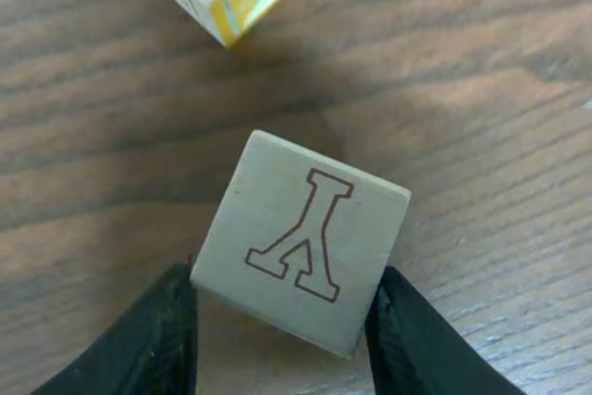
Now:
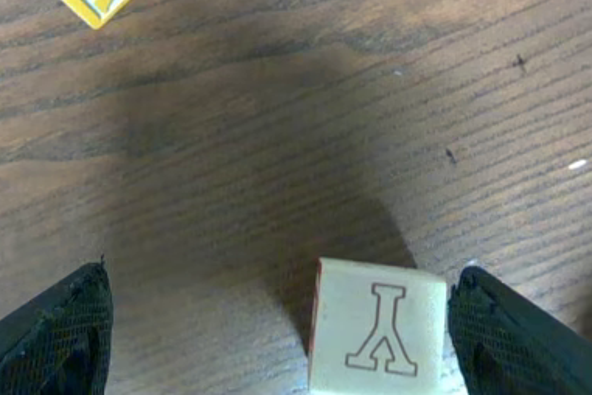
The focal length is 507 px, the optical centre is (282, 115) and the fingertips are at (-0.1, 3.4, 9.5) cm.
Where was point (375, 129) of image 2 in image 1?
[566, 172]
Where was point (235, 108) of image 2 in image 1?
[396, 144]
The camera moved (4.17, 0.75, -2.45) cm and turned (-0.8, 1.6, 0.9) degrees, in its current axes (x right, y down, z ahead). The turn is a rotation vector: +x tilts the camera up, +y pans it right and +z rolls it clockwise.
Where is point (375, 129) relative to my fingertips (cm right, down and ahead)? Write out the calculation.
In image 1: (566, 172)
Lens distortion: small
Without the rotation = (566, 172) rotated by (0.8, -1.6, -0.9) degrees = (548, 160)
Parallax in x = 548 − 375 = 173 px
Pixels from centre = 548 − 282 = 266 px
Depth = (focal length × move right − pixels from centre × move ahead) / parallax = (507 × 4.17 − 266 × (-2.45)) / 173 = (2114.19 − (-651.7)) / 173 = 2765.89 / 173 = 16.0 cm
Right of the camera = (x − centre x) × depth / focal length = (375 − 282) × 16.0 / 507 = 2.9 cm
Down from the camera = (y − centre y) × depth / focal length = (129 − 115) × 16.0 / 507 = 0.4 cm
Offset = (right, down, depth) − fingertips = (2.9, 0.4, 16.0) − (-0.1, 3.4, 9.5) = (3.0, -3.0, 6.5) cm
Between the fingers? no
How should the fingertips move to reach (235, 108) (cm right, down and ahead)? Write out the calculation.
In image 1: (396, 144)
Lens distortion: small
Without the rotation = (396, 144) rotated by (0.8, -1.6, -0.9) degrees = (382, 135)
Parallax in x = 382 − 235 = 147 px
Pixels from centre = 382 − 282 = 100 px
Depth = (focal length × move right − pixels from centre × move ahead) / parallax = (507 × 4.17 − 100 × (-2.45)) / 147 = (2114.19 − (-245)) / 147 = 2359.19 / 147 = 16.0 cm
Right of the camera = (x − centre x) × depth / focal length = (235 − 282) × 16.0 / 507 = -1.5 cm
Down from the camera = (y − centre y) × depth / focal length = (108 − 115) × 16.0 / 507 = -0.2 cm
Offset = (right, down, depth) − fingertips = (-1.5, -0.2, 16.0) − (-0.1, 3.4, 9.5) = (-1.4, -3.6, 6.5) cm
Between the fingers? no
